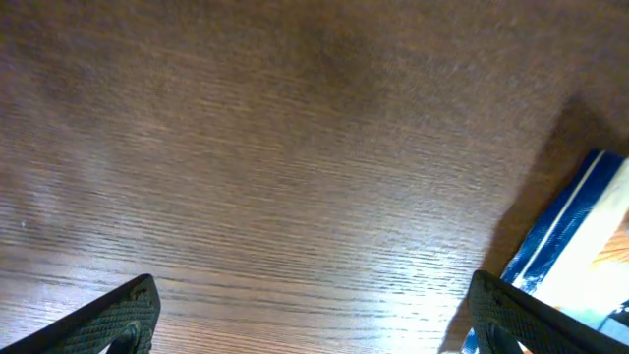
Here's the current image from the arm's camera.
the packet ahead of fingertips along the gripper's axis = 0.05 meters.
fingertip-to-packet lateral offset = 0.12 meters right.
